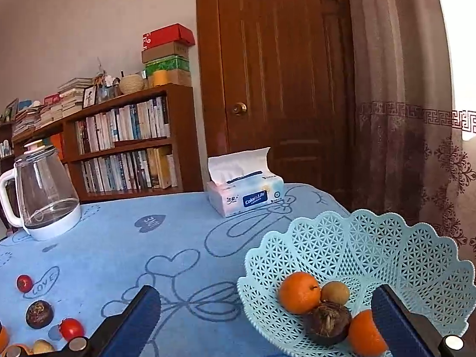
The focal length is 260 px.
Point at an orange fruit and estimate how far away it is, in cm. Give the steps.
Position in the image: (298, 292)
Edge pixels: (283, 305), (316, 280)
Apparent size = √((316 − 283)² + (305 − 280)²) = 41 px
Real size ≈ 3.8 cm
Distance = focal length × real size / apparent size = 260 × 3.8 / 41 = 24.1 cm
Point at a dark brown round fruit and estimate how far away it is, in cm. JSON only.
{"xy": [326, 323], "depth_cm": 19.9}
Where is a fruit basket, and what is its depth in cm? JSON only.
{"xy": [365, 249], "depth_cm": 29.9}
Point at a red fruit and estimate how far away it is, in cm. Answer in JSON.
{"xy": [69, 327], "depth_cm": 19.8}
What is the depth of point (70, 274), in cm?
31.3
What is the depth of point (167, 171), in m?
1.283
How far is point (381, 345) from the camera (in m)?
0.169
